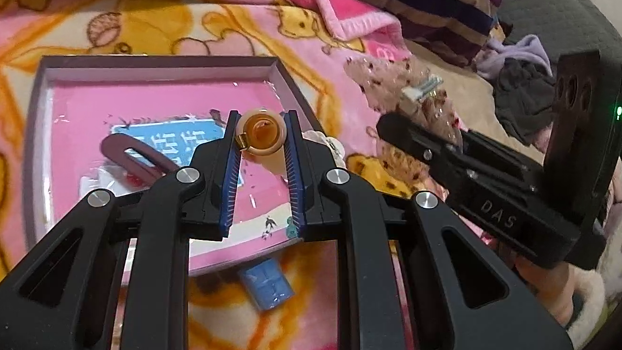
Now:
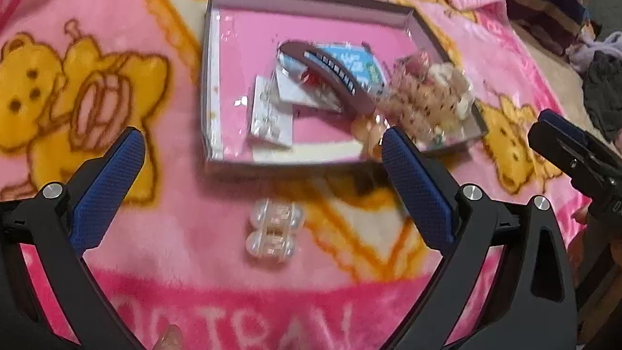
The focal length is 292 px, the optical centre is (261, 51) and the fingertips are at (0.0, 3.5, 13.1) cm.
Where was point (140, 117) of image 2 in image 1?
out of view
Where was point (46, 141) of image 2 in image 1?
out of view
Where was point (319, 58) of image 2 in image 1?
[142, 153]
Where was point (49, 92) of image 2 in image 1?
out of view
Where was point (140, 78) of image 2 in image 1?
out of view
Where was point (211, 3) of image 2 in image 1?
[41, 84]
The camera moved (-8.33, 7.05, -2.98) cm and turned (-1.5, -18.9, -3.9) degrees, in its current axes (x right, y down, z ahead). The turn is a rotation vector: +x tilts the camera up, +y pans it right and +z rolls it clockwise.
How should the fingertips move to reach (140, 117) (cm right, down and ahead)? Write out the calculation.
Match in image 1: out of view, so can't triangulate
Depth by eye ≈ 23.0 cm
Right of the camera ≈ -10.4 cm
Down from the camera ≈ 5.7 cm
Offset = (right, down, depth) - fingertips = (-10.4, 5.7, 23.0) - (0.0, 3.5, 13.1) = (-10.4, 2.2, 9.9) cm
Is that point where the fingertips would close? no
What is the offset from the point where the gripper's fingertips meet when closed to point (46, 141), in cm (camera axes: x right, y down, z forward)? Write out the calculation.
Match in image 1: out of view, so can't triangulate
Depth by eye ≈ 18.6 cm
Right of the camera ≈ -17.9 cm
Down from the camera ≈ 7.5 cm
Offset = (right, down, depth) - fingertips = (-17.9, 7.5, 18.6) - (0.0, 3.5, 13.1) = (-17.9, 4.0, 5.5) cm
Is that point where the fingertips would close? no
